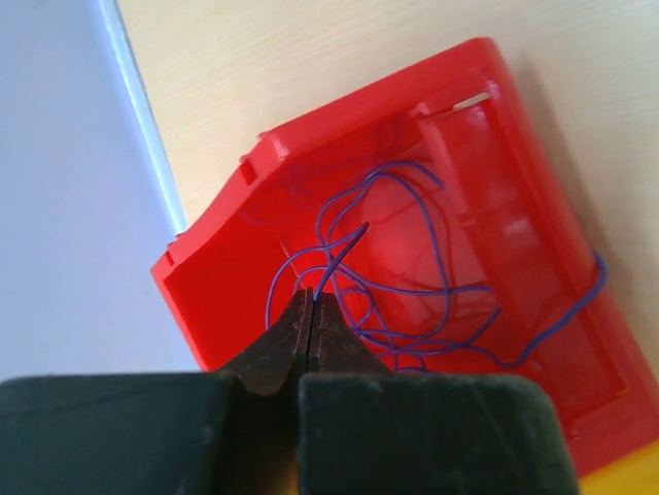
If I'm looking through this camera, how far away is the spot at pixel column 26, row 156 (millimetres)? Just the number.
291

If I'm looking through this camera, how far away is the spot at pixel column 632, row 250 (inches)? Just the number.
5.0

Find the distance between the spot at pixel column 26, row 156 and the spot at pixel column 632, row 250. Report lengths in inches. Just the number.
14.4

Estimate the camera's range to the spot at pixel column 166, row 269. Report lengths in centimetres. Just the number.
19.4

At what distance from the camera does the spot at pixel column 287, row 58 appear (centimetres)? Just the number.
19.7

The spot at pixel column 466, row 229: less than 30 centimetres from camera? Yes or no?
yes

